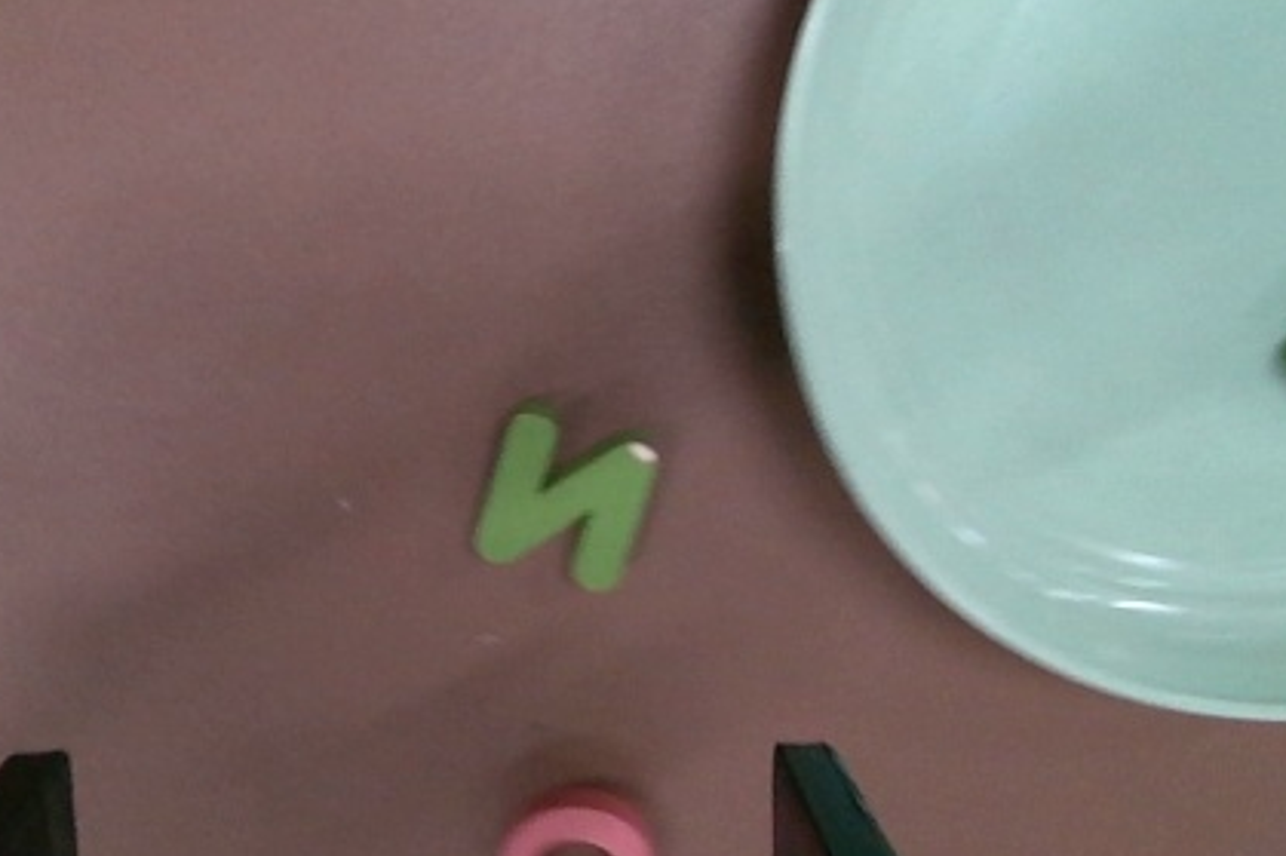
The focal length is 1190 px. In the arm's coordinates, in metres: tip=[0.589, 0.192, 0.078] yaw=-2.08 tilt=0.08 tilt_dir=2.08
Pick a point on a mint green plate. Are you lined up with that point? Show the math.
Mint green plate: at (986, 210)
Going straight down, the gripper lands at: (461, 555)
Error right in the picture: about 0.101 m
Error up in the picture: about 0.070 m
Picture right, in the arm's axes = (cos(yaw), sin(yaw)) = (cos(-2.08), sin(-2.08)) = (-0.487, -0.873)
Picture up, in the arm's axes = (-sin(yaw), cos(yaw)) = (0.873, -0.487)
Move = error right * picture right + error up * picture up = 0.101 * (-0.487, -0.873) + 0.070 * (0.873, -0.487) = (0.012, -0.122) m
Goal = tip + move = (0.589, 0.192) + (0.012, -0.122) = (0.601, 0.070) m
Distance to move = sqrt(0.012^2 + (-0.122)^2) = 0.123 m
Lined up (within 0.02 m)? 0.123 >= 0.02, so no
